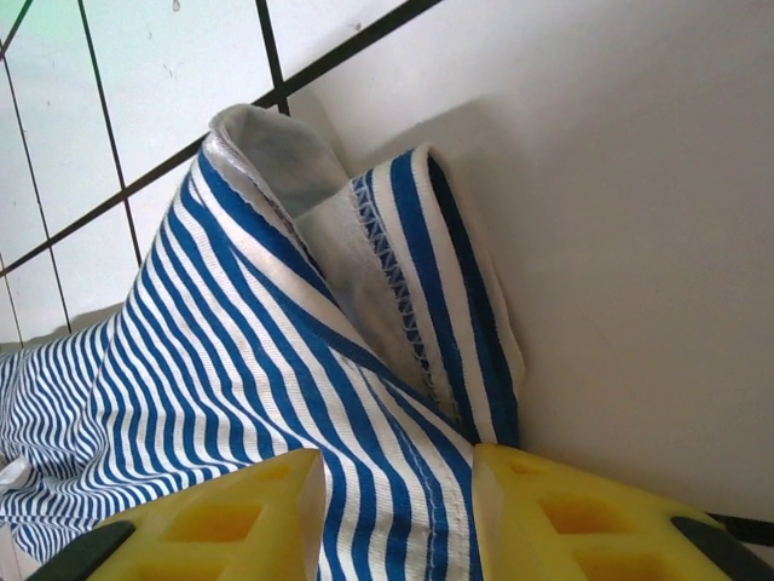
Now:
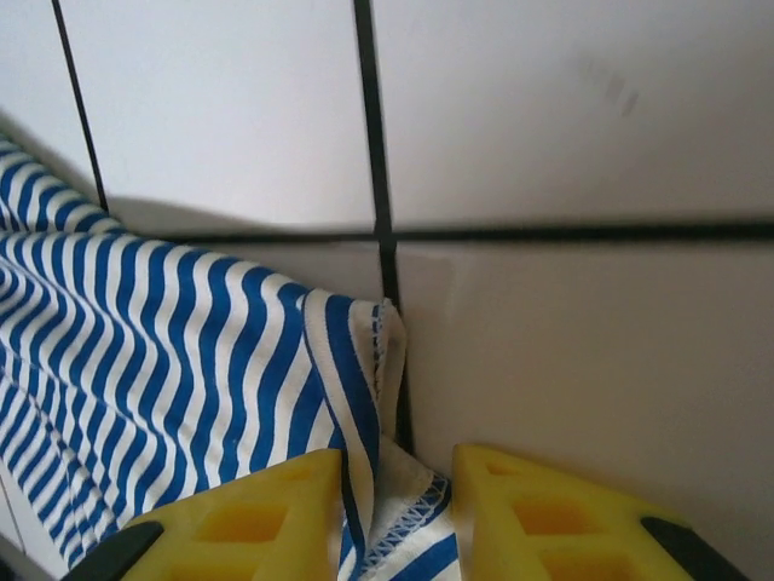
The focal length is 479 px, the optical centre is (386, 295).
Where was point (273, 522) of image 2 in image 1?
on the gripper
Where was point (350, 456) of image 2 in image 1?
moved
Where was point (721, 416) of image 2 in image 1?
out of view
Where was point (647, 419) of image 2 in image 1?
out of view
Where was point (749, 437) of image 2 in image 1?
out of view
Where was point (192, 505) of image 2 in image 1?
on the gripper
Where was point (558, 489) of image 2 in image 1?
on the gripper
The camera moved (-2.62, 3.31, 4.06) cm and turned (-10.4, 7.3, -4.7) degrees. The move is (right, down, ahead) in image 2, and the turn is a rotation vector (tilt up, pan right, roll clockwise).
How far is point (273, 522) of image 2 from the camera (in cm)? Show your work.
Match in image 1: it moves with the camera, so can't triangulate
Depth by eye ~ 7.0 cm
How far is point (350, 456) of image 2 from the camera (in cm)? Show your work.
Match in image 1: it moved, so can't triangulate
Depth by eye ~ 9.2 cm
